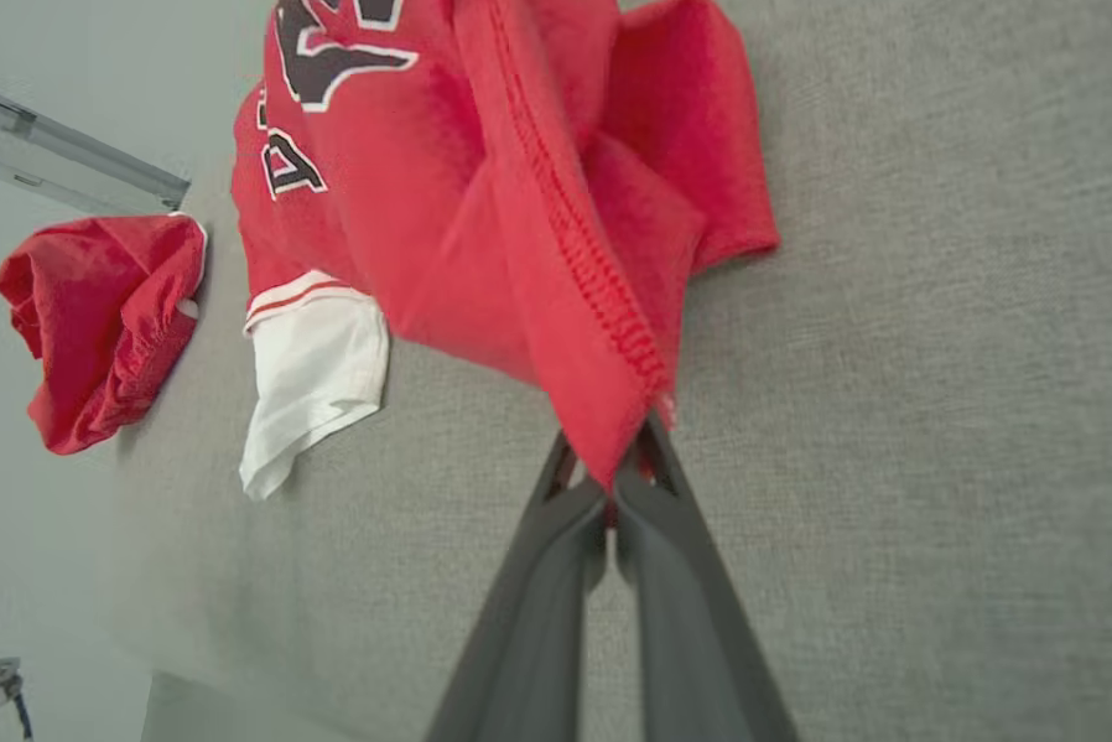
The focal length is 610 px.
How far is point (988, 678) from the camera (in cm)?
13.4
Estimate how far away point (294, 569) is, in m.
0.309
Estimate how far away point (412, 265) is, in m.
0.149
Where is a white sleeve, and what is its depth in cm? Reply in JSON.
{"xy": [321, 344], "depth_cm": 30.8}
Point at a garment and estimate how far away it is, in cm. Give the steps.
Pixel: (100, 279)
Endpoints: (89, 218), (141, 416)
Size in the image = sqrt((141 - 89)^2 + (416 - 218)^2) = 205 px
Actual size ≈ 16.0 cm
Depth = focal length * actual size / size in the image = 610 * 16.0 / 205 = 47.6 cm
